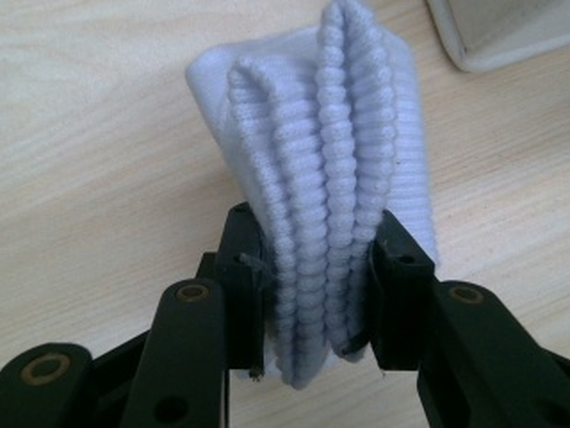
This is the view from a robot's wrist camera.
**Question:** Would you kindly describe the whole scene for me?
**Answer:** Two black gripper fingers are squeezing a pale, bluish-white bundle of ribbed knit fabric. Beneath it is a light surface with a wood grain, and the corner of a pale object with a rounded edge shows at the top right.

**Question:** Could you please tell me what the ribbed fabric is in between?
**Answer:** The ribbed fabric is between the two black fingers of the gripper.

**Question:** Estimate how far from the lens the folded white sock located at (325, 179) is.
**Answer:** 86 mm.

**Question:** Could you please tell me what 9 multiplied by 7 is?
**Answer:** 9 multiplied by 7 is 63.

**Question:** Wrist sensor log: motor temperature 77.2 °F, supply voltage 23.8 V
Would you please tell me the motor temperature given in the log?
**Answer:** 77.2 °F

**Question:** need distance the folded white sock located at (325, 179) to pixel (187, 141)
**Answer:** 85 mm.

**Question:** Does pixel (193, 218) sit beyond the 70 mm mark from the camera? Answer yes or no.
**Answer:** Yes.

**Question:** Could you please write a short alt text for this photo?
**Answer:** A black robotic gripper pinches a folded, ribbed piece of pale fabric above a light wooden surface.

